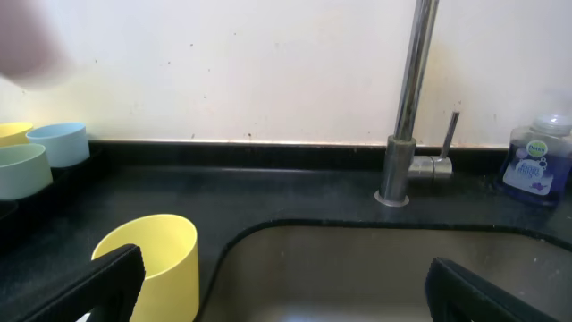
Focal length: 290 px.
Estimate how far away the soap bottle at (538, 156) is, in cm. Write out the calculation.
True span ≈ 12.7 cm
Opposite edges: (526, 200), (551, 114)
Span in the image = √((551 - 526)² + (200 - 114)²) = 90 px
Distance from the camera = focal length × true span / span in the image = 290 × 12.7 / 90 = 40.9 cm
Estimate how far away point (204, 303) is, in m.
0.267
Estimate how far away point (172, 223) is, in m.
0.260
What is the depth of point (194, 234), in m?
0.240
